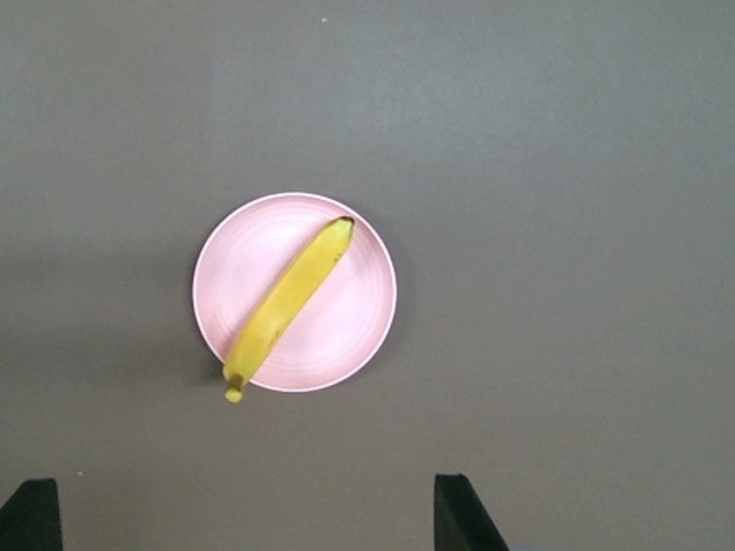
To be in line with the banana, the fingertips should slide three centimetres right.
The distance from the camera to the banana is sixty centimetres.
